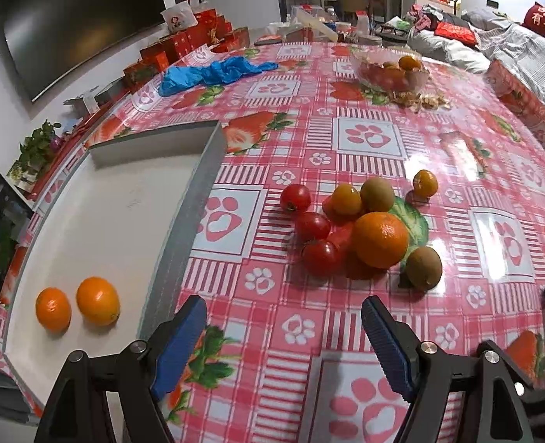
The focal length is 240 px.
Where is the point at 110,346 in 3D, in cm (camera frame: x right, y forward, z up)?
(-12.3, 13.2, -9.0)

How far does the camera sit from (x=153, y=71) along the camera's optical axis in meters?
1.364

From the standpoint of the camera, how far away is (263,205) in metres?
0.192

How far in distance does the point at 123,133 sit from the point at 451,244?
0.448 metres

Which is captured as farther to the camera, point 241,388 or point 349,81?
point 349,81

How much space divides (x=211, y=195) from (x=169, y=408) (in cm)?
17.2

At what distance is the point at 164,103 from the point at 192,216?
0.316 meters

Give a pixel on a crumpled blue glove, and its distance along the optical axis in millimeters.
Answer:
(211, 72), 394 millimeters

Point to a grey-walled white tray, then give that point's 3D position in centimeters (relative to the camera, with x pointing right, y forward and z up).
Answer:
(188, 217), at (-6.1, 16.7, 0.4)

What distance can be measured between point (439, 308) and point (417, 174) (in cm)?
10.7

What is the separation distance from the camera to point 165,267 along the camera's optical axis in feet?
0.443

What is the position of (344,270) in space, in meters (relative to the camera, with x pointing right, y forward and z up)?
(0.047, 0.150, -0.032)

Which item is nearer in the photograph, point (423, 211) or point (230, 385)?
point (230, 385)

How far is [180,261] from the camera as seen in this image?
15.6 cm

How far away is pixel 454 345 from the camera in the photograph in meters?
0.105

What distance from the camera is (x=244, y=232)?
17.8 centimetres

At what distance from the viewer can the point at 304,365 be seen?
119 mm

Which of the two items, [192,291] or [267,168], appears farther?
[267,168]

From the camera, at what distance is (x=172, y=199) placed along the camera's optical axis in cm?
20.8
